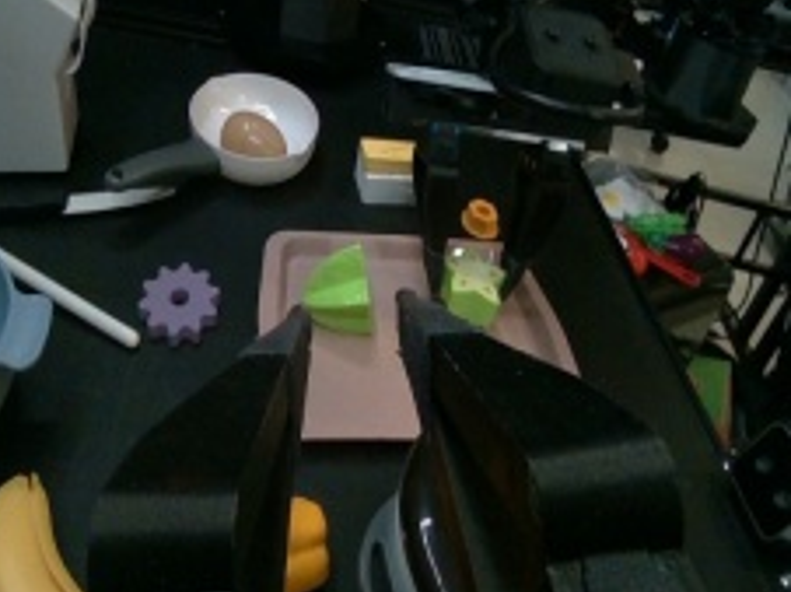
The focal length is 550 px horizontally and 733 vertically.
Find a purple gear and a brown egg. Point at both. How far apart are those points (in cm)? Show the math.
Purple gear: pixel (176, 306), depth ≈ 36.6 cm
Brown egg: pixel (253, 127), depth ≈ 46.7 cm
Difference across the image ≈ 11.0 cm
Depth difference = 46.7 - 36.6 = 10.1 cm
Straight-line distance = √(difference across the image² + depth difference²) = √(11.0² + 10.1²) = 14.9 cm
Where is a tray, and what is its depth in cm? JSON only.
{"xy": [344, 383], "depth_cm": 35.8}
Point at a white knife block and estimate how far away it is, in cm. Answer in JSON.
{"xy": [1, 54], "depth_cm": 38.6}
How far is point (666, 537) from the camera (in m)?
0.072
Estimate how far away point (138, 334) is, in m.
0.355
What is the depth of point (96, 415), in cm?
31.5
